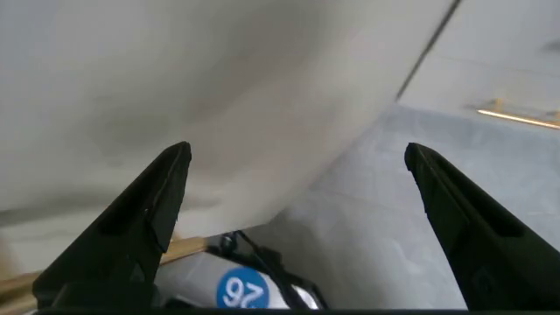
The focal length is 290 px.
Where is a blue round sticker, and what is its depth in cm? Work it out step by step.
Location: (241, 285)
Endpoints: (218, 287), (267, 287)
Apparent size = 267 − 218 = 49 px
Actual size ≈ 8.8 cm
Depth = focal length × actual size / apparent size = 290 × 8.8 / 49 = 52.1 cm
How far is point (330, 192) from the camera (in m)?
0.747
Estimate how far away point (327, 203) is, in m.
0.744
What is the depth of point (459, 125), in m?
0.710
